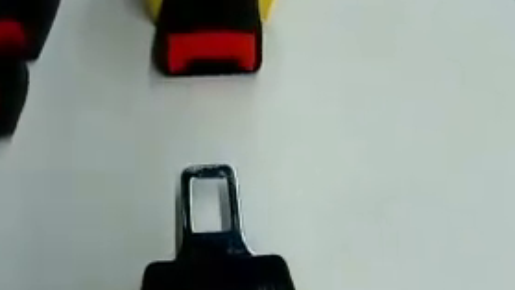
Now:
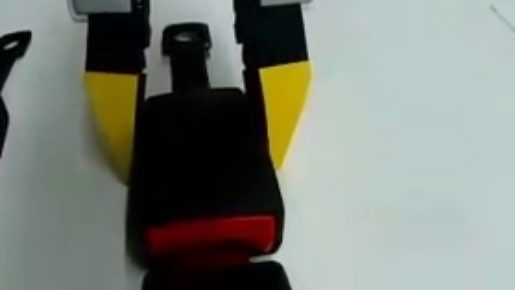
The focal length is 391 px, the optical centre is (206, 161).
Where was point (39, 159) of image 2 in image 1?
[87, 18]
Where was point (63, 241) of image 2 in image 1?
[104, 62]
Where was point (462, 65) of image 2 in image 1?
out of view
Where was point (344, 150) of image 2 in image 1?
[321, 18]
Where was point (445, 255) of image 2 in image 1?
[400, 90]
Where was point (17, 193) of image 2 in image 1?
[68, 38]
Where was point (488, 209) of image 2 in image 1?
[441, 70]
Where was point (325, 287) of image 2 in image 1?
[301, 94]
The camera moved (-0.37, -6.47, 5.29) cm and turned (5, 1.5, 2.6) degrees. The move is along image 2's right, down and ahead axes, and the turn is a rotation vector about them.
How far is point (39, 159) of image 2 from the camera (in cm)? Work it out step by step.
Match in image 1: (87, 18)
Lens distortion: too large to triangulate
Depth ≈ 17.5 cm
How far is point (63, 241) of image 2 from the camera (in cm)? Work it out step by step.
Match in image 1: (104, 62)
Lens distortion: too large to triangulate
Depth ≈ 14.8 cm
